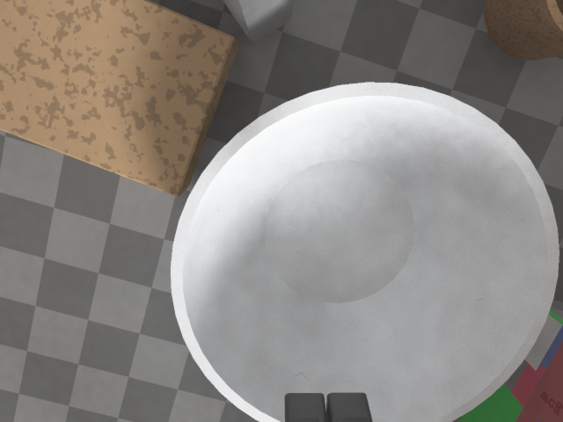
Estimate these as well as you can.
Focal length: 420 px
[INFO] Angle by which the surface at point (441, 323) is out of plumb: 27 degrees
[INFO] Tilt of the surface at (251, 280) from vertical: 35 degrees
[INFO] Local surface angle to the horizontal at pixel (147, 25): 0 degrees
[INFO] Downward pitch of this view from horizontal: 76 degrees
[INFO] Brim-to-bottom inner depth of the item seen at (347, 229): 5.4 cm
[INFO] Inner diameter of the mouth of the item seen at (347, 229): 11.7 cm
